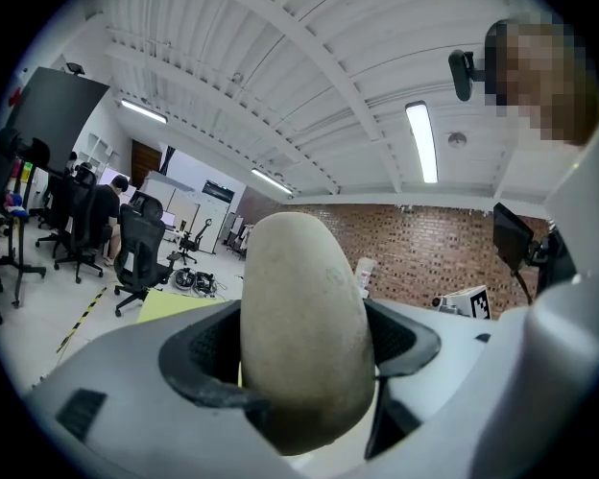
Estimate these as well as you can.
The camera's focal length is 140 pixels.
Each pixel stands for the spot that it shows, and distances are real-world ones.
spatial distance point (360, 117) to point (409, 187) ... 170.9 cm
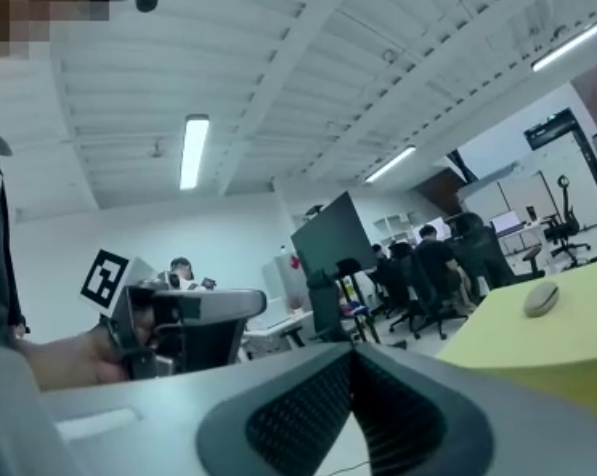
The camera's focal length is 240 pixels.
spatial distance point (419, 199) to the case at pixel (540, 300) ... 527.9 cm
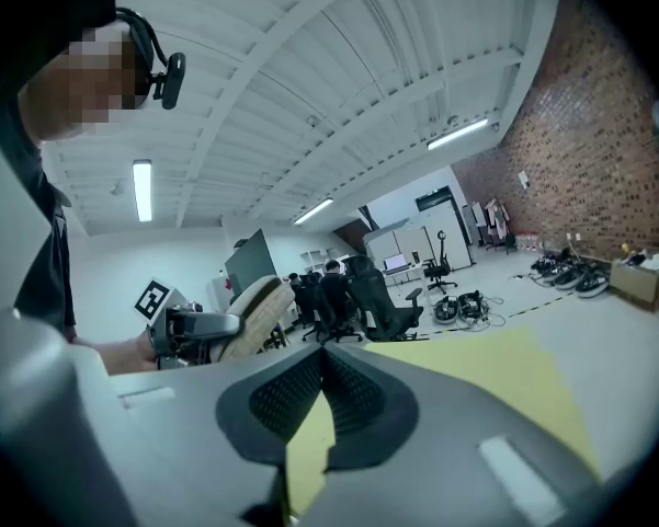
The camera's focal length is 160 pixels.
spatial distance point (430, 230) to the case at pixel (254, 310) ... 490.9 cm
